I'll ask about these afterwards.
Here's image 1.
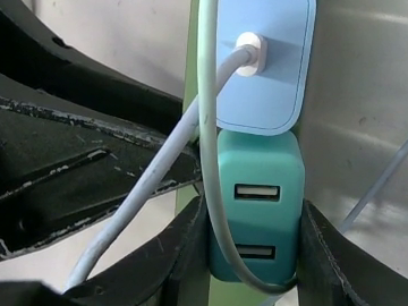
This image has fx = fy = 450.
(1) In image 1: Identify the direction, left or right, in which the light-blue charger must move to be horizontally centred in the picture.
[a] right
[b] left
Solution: [b] left
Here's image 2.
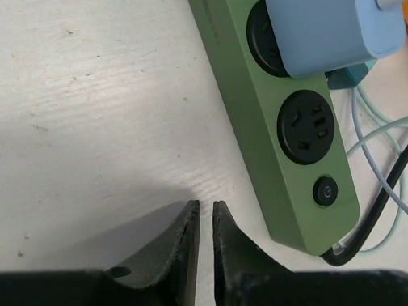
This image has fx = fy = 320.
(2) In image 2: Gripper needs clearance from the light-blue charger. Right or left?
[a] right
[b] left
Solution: [b] left
